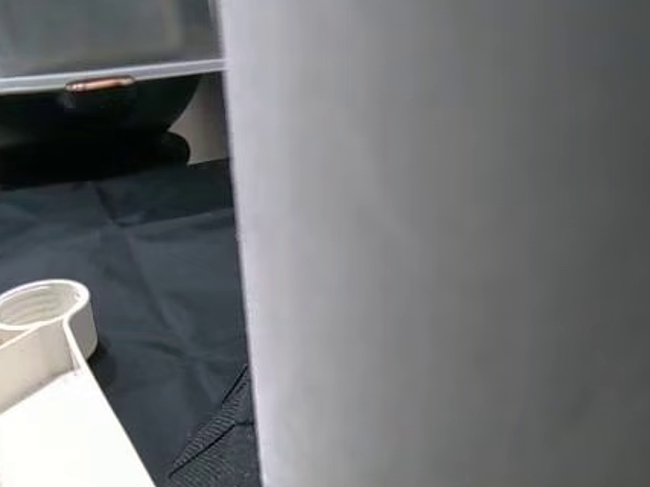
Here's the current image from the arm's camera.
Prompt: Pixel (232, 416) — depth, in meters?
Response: 0.076 meters.

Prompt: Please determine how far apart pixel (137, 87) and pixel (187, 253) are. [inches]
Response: 13.1 inches.

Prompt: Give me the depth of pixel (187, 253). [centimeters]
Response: 44.2 centimeters.

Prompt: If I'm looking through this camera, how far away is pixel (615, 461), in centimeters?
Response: 4.5 centimeters.

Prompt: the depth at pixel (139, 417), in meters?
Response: 0.282 meters.

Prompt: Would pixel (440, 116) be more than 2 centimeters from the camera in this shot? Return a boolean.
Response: True

